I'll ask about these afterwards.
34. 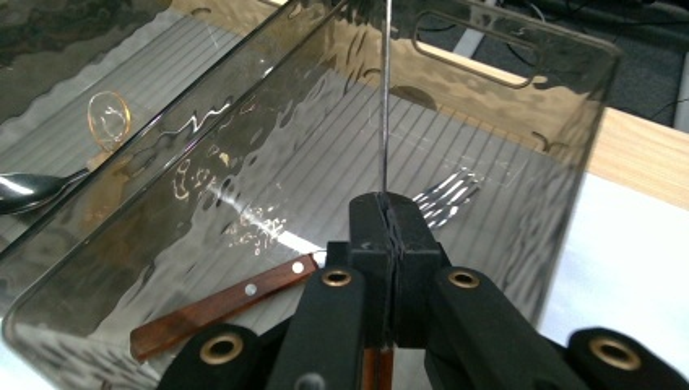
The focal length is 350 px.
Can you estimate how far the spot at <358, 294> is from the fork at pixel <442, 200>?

about 173 mm

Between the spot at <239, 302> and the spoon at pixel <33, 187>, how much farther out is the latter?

about 33 mm

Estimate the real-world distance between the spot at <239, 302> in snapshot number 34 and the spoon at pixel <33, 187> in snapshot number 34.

about 153 mm

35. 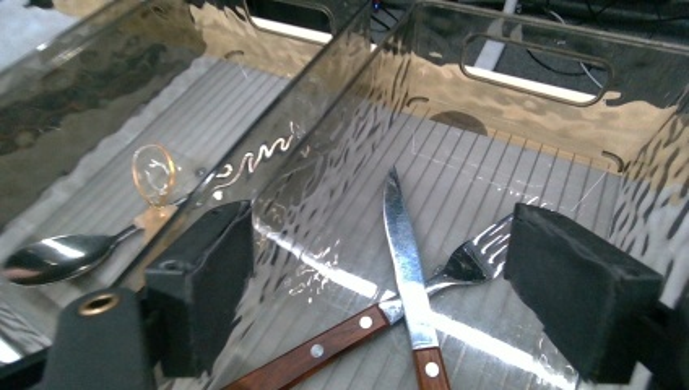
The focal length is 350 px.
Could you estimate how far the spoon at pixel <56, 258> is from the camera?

about 202 mm

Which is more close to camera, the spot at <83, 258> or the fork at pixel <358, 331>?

the fork at pixel <358, 331>

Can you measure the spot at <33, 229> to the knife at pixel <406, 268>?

about 250 mm

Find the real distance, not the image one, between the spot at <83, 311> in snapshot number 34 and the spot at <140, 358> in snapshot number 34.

about 42 mm

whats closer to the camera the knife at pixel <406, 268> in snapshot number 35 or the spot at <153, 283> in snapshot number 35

the spot at <153, 283> in snapshot number 35

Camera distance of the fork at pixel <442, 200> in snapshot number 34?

about 226 mm

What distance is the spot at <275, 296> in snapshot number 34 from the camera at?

about 194 mm

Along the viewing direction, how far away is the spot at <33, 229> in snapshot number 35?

about 238 mm

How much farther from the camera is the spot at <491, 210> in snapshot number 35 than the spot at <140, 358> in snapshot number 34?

45 mm

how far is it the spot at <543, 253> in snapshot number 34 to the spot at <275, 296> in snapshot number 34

about 133 mm

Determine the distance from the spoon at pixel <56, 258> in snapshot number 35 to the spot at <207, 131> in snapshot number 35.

about 128 mm

